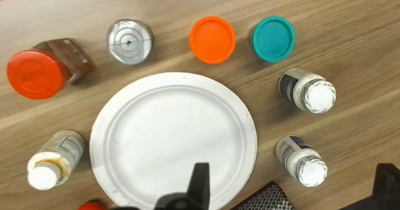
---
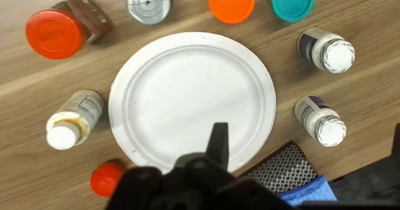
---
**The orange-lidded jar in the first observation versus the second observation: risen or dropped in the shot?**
dropped

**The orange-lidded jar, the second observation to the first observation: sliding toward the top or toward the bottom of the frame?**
toward the bottom

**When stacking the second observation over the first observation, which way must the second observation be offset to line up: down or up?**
down

